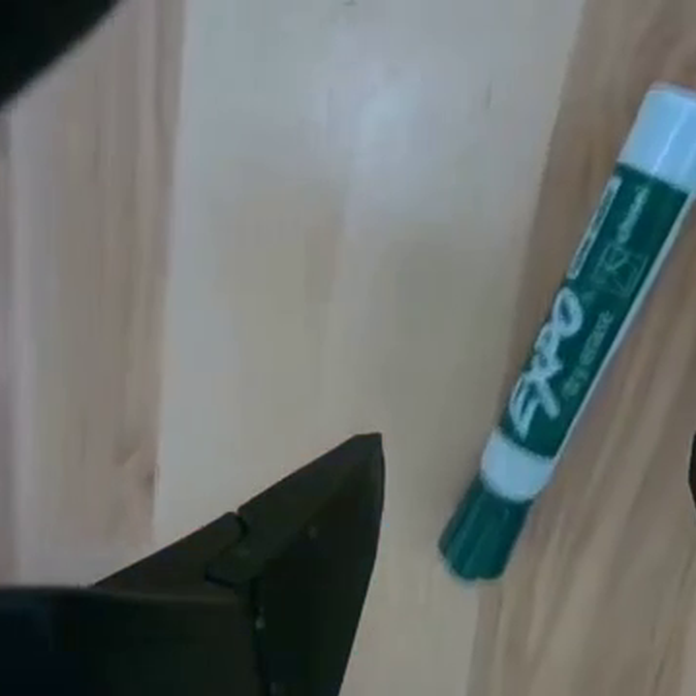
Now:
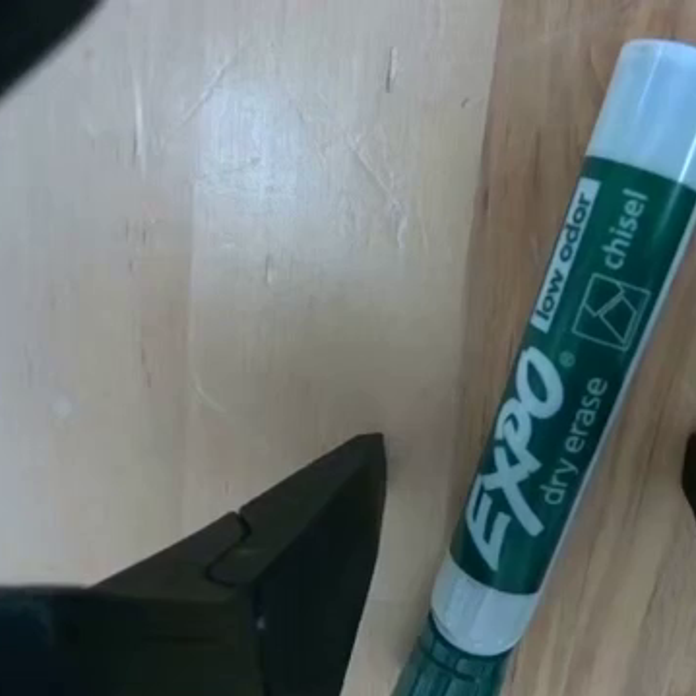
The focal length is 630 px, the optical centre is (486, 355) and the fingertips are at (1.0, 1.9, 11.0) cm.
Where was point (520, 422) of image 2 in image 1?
[552, 338]
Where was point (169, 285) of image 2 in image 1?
[331, 225]
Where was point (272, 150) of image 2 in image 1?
[406, 142]
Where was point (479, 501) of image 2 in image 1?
[520, 389]
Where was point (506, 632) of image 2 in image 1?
[529, 487]
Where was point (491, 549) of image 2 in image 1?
[523, 424]
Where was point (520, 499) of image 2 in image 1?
[547, 390]
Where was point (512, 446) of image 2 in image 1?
[544, 354]
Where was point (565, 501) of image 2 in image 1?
[576, 395]
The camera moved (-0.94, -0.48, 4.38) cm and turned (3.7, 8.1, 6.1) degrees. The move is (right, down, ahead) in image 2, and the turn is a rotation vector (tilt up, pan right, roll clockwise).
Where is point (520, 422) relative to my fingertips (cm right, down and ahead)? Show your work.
Match in image 1: (552, 338)
Lens distortion: small
Corrected for the turn = (552, 338) rotated by (-3.7, -8.1, -6.1) degrees = (463, 377)
Shift in x = 463 − 520 = -57 px
Pixels from centre = 463 − 486 = -23 px
Depth = (focal length × move right − pixels from centre × move ahead) / shift = (630 × (-0.94) − (-23) × 4.38) / (-57) = (-592.2 − (-100.74)) / (-57) = -491.46 / (-57) = 8.6 cm
Right of the camera = (x − centre x) × depth / focal length = (520 − 486) × 8.6 / 630 = 0.5 cm
Down from the camera = (y − centre y) × depth / focal length = (422 − 355) × 8.6 / 630 = 0.9 cm
From the fingertips = (right, down, depth) − fingertips = (0.5, 0.9, 8.6) − (1.0, 1.9, 11.0) = (-0.5, -1.0, -2.4) cm
Would closing now pinch that exact spot? maybe
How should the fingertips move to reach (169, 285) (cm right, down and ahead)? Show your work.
Match in image 1: (331, 225)
Lens distortion: small
Corrected for the turn = (331, 225) rotated by (-3.7, -8.1, -6.1) degrees = (223, 284)
Shift in x = 223 − 169 = 54 px
Pixels from centre = 223 − 486 = -263 px
Depth = (focal length × move right − pixels from centre × move ahead) / shift = (630 × (-0.94) − (-263) × 4.38) / 54 = (-592.2 − (-1151.94)) / 54 = 559.74 / 54 = 10.4 cm
Right of the camera = (x − centre x) × depth / focal length = (169 − 486) × 10.4 / 630 = -5.2 cm
Down from the camera = (y − centre y) × depth / focal length = (285 − 355) × 10.4 / 630 = -1.2 cm
From the fingertips = (right, down, depth) − fingertips = (-5.2, -1.2, 10.4) − (1.0, 1.9, 11.0) = (-6.2, -3.1, -0.6) cm
Would closing now pinch that exact spot? no
